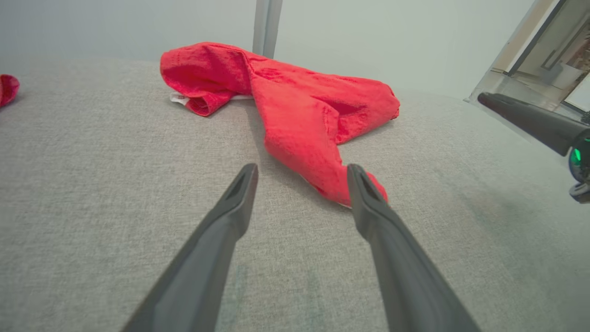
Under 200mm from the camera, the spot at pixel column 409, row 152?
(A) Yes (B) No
B

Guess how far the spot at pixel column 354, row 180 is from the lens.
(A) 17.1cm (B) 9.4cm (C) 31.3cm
B

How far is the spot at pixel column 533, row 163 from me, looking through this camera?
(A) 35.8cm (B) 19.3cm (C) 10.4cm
A

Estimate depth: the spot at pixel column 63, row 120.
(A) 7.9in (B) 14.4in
A

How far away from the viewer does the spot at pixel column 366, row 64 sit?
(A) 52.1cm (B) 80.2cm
B

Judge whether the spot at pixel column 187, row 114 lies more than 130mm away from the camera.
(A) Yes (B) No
A

